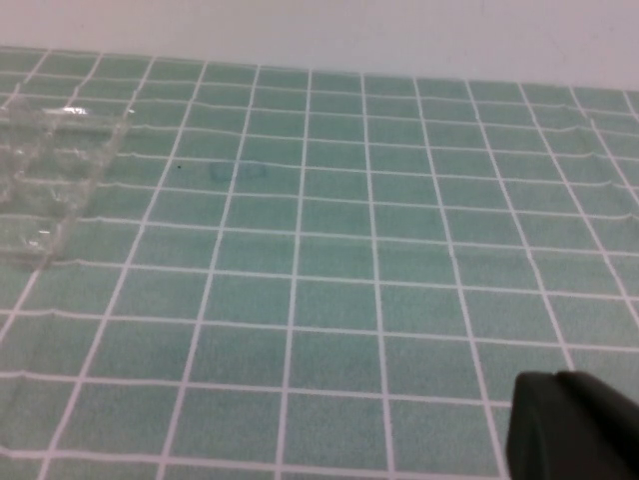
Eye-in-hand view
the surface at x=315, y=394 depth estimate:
30.8 centimeters
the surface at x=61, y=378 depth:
30.4 centimeters
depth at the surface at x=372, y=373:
32.1 centimeters
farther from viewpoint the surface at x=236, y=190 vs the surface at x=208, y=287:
The surface at x=236, y=190
